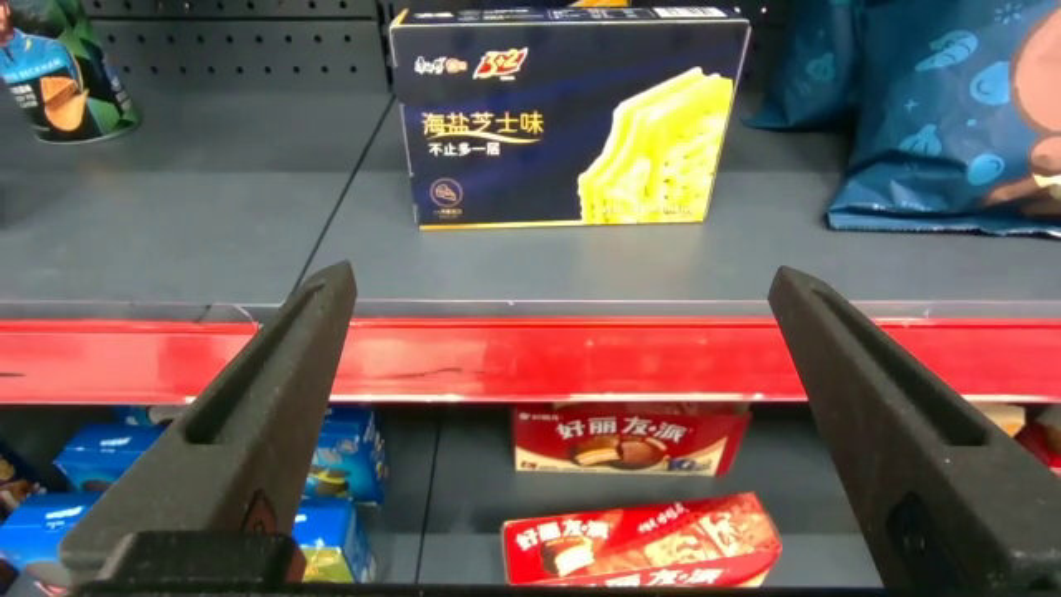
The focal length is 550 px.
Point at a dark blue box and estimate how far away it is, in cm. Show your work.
Location: (571, 121)
Endpoints: (404, 121), (730, 112)
Apparent size = √((730 − 404)² + (121 − 112)²) = 326 px
True size ≈ 17.5 cm
Distance = focal length × true size ÷ apparent size = 550 × 17.5 ÷ 326 = 29.5 cm
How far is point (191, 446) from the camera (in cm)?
7.3
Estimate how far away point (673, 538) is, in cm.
50.2
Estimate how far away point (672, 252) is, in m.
0.29
